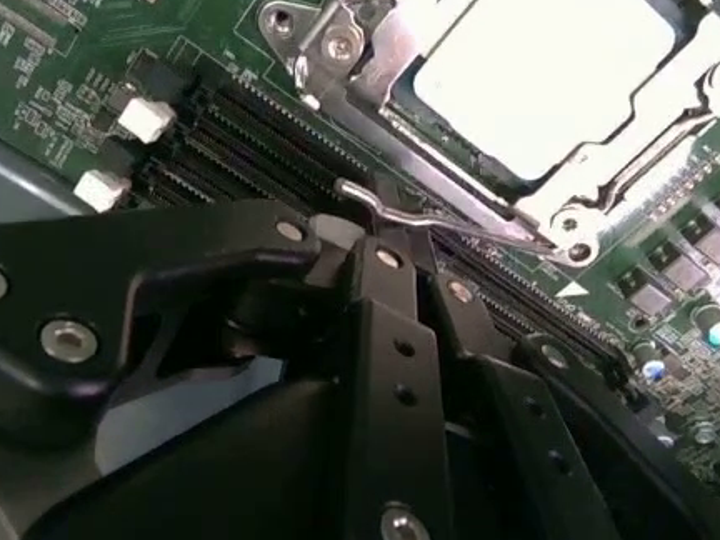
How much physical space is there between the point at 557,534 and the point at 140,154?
4.32 inches

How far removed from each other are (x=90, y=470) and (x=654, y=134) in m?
0.136

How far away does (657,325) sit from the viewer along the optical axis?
0.629ft

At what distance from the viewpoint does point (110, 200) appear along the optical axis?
5.69 inches

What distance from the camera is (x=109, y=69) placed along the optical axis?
0.477 feet

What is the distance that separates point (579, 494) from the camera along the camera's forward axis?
0.268 feet

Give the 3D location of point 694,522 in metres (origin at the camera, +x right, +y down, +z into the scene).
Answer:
(0.045, 0.034, 0.091)

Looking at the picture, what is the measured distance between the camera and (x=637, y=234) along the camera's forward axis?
0.570 feet

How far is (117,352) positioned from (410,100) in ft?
0.318

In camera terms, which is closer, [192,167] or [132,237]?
[132,237]

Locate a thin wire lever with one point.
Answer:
[415,220]

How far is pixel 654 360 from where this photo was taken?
0.188 meters

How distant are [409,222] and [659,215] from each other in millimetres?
72

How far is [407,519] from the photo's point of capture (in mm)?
66

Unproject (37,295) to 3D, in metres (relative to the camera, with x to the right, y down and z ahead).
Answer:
(-0.037, 0.003, 0.074)

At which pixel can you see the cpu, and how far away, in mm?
[554, 30], 135 mm

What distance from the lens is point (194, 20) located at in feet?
0.459

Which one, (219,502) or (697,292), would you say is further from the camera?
(697,292)

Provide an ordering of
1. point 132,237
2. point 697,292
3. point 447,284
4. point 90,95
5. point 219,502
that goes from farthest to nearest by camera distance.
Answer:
point 697,292 > point 90,95 > point 447,284 > point 132,237 > point 219,502
